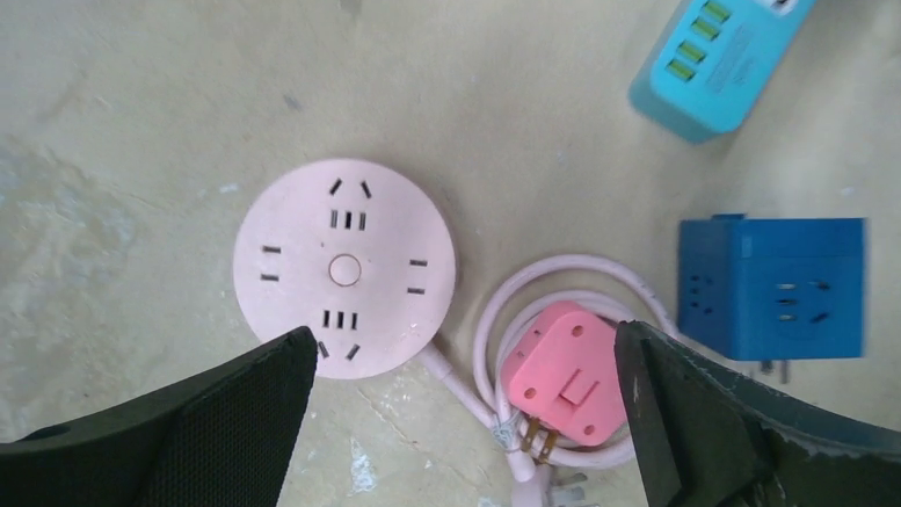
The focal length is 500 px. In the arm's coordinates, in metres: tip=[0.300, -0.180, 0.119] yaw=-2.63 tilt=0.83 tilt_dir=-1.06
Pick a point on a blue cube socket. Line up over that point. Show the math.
Blue cube socket: at (769, 270)
Going straight down, the gripper lands at: (481, 294)
Offset right in the picture ≈ 0.116 m
Offset up in the picture ≈ 0.016 m
Picture right, in the arm's axes = (cos(yaw), sin(yaw)) = (cos(-2.63), sin(-2.63)) = (-0.872, -0.490)
Picture up, in the arm's axes = (-sin(yaw), cos(yaw)) = (0.490, -0.872)
Move = offset right × picture right + offset up × picture up = 0.116 × (-0.872, -0.490) + 0.016 × (0.490, -0.872) = (-0.093, -0.071) m
Target = tip + move = (0.300, -0.180) + (-0.093, -0.071) = (0.207, -0.251) m
Distance to move = √((-0.093)² + (-0.071)²) = 0.117 m
Lined up to begin with (within 0.02 m)? 0.117 ≥ 0.02, so no
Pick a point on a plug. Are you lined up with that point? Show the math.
Plug: at (544, 497)
Going straight down, the gripper lands at: (481, 294)
Offset right in the picture ≈ 0.031 m
Offset up in the picture ≈ -0.092 m
Picture right, in the arm's axes = (cos(yaw), sin(yaw)) = (cos(-2.63), sin(-2.63)) = (-0.872, -0.490)
Picture up, in the arm's axes = (-sin(yaw), cos(yaw)) = (0.490, -0.872)
Move = offset right × picture right + offset up × picture up = 0.031 × (-0.872, -0.490) + (-0.092) × (0.490, -0.872) = (-0.072, 0.065) m
Target = tip + move = (0.300, -0.180) + (-0.072, 0.065) = (0.228, -0.115) m
Distance to move = √((-0.072)² + 0.065²) = 0.097 m
Lined up (within 0.02 m)? 0.097 ≥ 0.02, so no
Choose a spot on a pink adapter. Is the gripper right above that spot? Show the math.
Pink adapter: at (558, 367)
Going straight down, the gripper lands at: (481, 294)
Offset right in the picture ≈ 0.036 m
Offset up in the picture ≈ -0.030 m
Picture right, in the arm's axes = (cos(yaw), sin(yaw)) = (cos(-2.63), sin(-2.63)) = (-0.872, -0.490)
Picture up, in the arm's axes = (-sin(yaw), cos(yaw)) = (0.490, -0.872)
Move = offset right × picture right + offset up × picture up = 0.036 × (-0.872, -0.490) + (-0.030) × (0.490, -0.872) = (-0.046, 0.009) m
Target = tip + move = (0.300, -0.180) + (-0.046, 0.009) = (0.254, -0.171) m
Distance to move = √((-0.046)² + 0.009²) = 0.047 m
Lined up (within 0.02 m)? 0.047 ≥ 0.02, so no
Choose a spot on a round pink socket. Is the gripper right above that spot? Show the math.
Round pink socket: at (342, 261)
Going straight down, the gripper lands at: (481, 294)
Offset right in the picture ≈ -0.061 m
Offset up in the picture ≈ 0.017 m
Picture right, in the arm's axes = (cos(yaw), sin(yaw)) = (cos(-2.63), sin(-2.63)) = (-0.872, -0.490)
Picture up, in the arm's axes = (-sin(yaw), cos(yaw)) = (0.490, -0.872)
Move = offset right × picture right + offset up × picture up = -0.061 × (-0.872, -0.490) + 0.017 × (0.490, -0.872) = (0.062, 0.015) m
Target = tip + move = (0.300, -0.180) + (0.062, 0.015) = (0.362, -0.165) m
Distance to move = √(0.062² + 0.015²) = 0.064 m
Lined up (within 0.02 m)? 0.064 ≥ 0.02, so no
